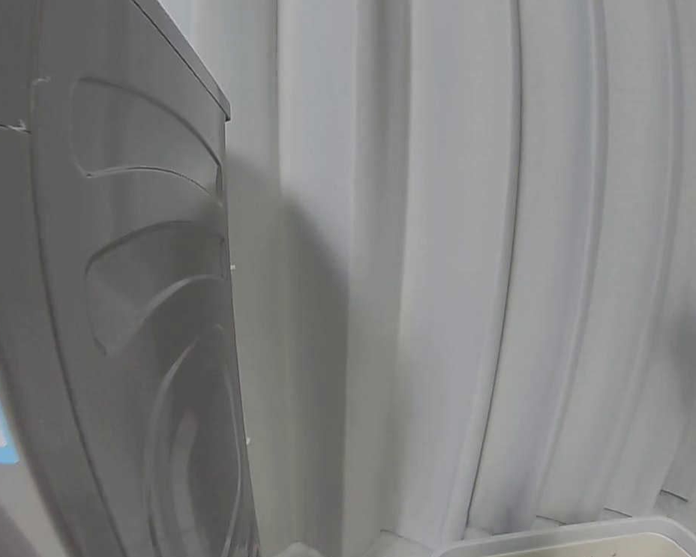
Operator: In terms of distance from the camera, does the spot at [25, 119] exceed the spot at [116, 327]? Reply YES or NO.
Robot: NO
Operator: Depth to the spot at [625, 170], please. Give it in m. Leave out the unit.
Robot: 0.685
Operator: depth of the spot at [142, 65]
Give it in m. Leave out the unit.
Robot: 0.213
